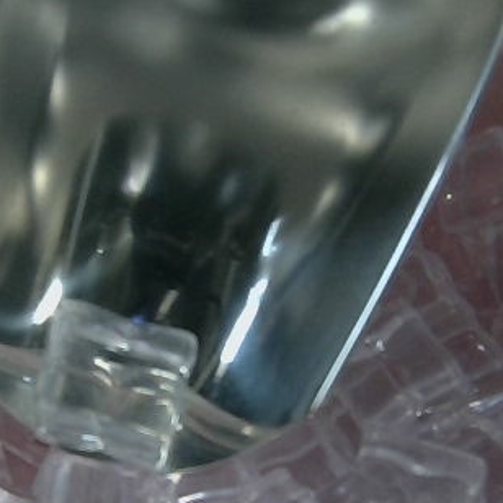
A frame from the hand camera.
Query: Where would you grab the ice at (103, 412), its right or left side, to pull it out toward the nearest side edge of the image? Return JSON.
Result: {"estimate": "left"}
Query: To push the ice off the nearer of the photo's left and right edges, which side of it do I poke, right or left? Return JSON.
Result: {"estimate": "right"}
